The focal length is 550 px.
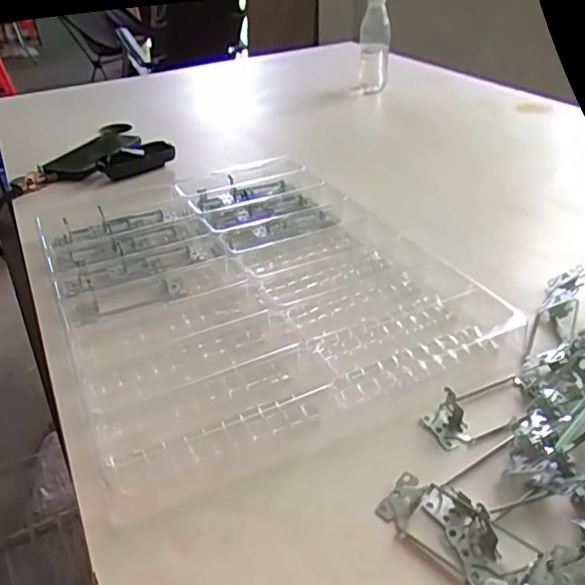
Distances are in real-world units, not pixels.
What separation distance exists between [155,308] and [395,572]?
0.32 meters

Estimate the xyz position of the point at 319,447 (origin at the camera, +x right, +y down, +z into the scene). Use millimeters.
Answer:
(19, 109, 386)

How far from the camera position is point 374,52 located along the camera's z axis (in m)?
1.01

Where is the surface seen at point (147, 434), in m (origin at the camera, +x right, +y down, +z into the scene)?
(-0.107, 0.105, 0.402)

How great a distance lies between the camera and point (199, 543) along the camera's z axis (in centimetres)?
32.7

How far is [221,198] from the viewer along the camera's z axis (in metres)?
0.68

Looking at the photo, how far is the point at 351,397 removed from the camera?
0.42 m

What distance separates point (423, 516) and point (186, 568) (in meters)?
0.14

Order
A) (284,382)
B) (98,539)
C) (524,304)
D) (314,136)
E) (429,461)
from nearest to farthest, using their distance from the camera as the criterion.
(98,539) < (429,461) < (284,382) < (524,304) < (314,136)

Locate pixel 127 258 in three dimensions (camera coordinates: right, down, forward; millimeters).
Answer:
(-172, -35, 574)

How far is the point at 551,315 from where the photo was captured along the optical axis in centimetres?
48.6

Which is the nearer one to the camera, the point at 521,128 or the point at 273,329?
the point at 273,329

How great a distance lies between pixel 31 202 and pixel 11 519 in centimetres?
78.2

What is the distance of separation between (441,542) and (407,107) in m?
0.90

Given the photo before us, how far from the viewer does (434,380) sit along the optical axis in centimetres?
42.7

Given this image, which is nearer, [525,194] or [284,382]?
[284,382]

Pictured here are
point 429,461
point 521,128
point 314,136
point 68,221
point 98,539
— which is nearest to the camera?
point 98,539

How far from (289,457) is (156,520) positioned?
0.315 ft

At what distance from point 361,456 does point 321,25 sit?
232.4 cm

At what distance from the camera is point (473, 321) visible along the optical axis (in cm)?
48.1

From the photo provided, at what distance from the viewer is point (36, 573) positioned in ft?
3.40

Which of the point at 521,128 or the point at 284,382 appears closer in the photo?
the point at 284,382

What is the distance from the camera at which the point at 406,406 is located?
41.2cm
